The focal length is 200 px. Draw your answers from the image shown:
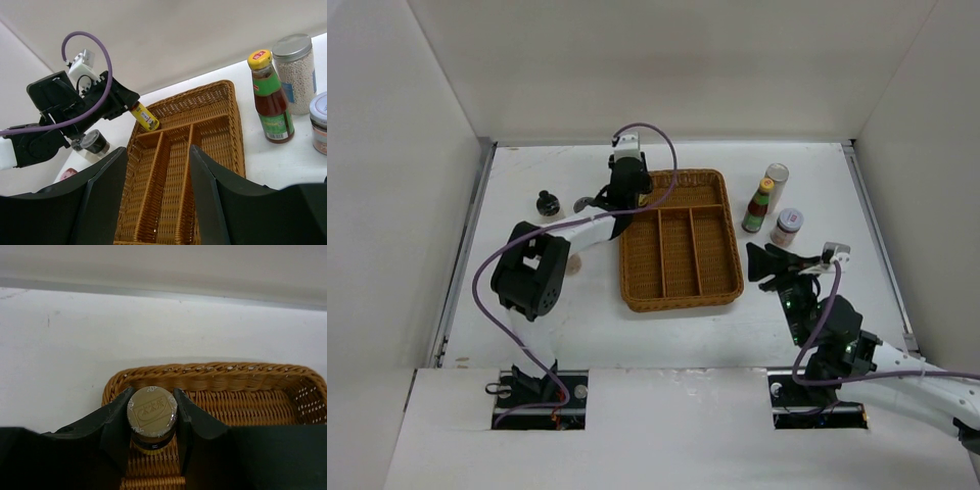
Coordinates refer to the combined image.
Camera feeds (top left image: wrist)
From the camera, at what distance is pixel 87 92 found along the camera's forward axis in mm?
415

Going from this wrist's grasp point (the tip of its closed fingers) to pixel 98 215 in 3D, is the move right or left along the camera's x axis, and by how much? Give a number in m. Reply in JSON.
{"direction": "left", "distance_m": 0.025}

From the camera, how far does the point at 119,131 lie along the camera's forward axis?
0.742 m

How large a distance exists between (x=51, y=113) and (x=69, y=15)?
1.604 feet

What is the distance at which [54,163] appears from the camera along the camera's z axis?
2.784 feet

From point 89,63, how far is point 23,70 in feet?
1.899

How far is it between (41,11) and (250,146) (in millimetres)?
786

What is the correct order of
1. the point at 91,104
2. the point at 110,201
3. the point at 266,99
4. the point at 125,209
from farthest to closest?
the point at 125,209 > the point at 91,104 > the point at 266,99 > the point at 110,201

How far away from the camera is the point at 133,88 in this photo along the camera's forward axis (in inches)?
34.35

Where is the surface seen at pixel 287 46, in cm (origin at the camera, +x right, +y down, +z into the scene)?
(20.9, -13.3, 33.7)

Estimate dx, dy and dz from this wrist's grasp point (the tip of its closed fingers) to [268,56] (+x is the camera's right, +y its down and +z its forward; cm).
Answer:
(15.3, -11.6, 13.4)

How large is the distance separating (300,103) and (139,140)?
0.384 m

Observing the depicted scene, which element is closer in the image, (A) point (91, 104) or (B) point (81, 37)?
(A) point (91, 104)

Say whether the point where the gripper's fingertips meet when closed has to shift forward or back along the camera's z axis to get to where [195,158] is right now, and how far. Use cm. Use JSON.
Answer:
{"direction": "back", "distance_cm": 2.9}

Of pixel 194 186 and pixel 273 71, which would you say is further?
pixel 273 71

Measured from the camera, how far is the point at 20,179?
2.387 ft

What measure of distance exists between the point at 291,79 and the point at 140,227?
38.1 cm

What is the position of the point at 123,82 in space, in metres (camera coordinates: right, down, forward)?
(-0.175, -0.181, 0.858)

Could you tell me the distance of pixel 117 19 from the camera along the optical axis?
64.6 cm

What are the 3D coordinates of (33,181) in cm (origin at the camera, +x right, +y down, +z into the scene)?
(-50.4, 22.1, 76.2)

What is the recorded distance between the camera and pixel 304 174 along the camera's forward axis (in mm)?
333

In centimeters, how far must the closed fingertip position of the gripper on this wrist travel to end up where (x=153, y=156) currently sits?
39.8

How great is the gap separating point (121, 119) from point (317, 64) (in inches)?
25.11

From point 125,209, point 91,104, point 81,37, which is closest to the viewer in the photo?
point 91,104

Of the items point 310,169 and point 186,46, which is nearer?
point 310,169

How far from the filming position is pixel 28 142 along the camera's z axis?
32.2cm

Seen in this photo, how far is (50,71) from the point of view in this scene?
0.904 meters
